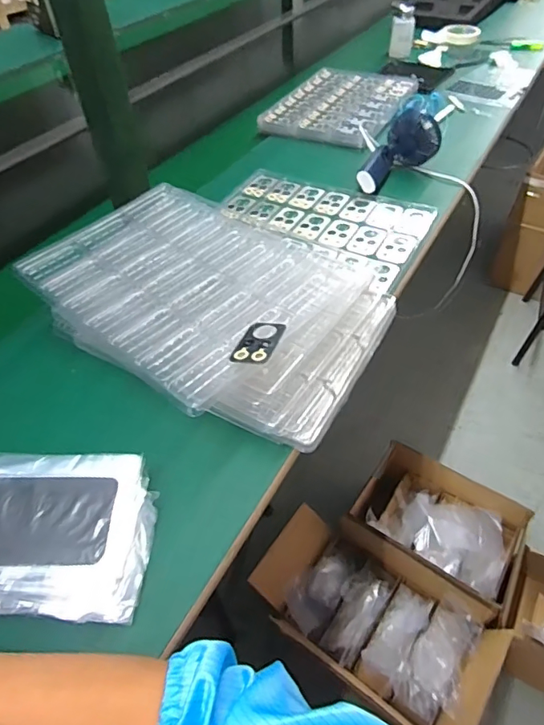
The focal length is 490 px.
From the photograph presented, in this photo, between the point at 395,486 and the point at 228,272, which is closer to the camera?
the point at 228,272

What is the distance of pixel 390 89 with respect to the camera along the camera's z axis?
1.011m

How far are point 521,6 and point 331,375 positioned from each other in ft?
5.304

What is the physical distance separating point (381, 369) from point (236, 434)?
1.108 m

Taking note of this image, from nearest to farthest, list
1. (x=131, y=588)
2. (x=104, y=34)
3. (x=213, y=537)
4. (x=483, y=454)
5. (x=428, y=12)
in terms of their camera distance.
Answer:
(x=131, y=588)
(x=213, y=537)
(x=104, y=34)
(x=483, y=454)
(x=428, y=12)

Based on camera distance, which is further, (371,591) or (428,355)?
(428,355)

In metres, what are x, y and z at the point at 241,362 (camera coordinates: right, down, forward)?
(-0.028, 0.000, 0.445)

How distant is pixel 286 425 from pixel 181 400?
103mm

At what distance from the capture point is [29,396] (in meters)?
0.539

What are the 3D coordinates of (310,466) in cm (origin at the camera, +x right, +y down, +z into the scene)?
(12.3, 32.8, 153.5)

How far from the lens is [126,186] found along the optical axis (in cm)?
62.9

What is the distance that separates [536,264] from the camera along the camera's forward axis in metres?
1.570

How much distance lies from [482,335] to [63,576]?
1.421 meters

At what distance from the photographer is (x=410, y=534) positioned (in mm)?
1007

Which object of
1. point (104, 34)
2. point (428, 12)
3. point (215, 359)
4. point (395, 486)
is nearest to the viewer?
point (215, 359)

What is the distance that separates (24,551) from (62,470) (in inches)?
2.83

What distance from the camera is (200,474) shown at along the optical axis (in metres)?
0.460

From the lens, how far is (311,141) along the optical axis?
932mm

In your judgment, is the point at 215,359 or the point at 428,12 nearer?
the point at 215,359

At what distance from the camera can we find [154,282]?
21.67 inches

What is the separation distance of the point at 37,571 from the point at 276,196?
0.620 meters

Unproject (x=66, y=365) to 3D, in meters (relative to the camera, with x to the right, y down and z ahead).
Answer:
(-0.233, 0.004, 0.554)

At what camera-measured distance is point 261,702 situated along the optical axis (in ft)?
0.962
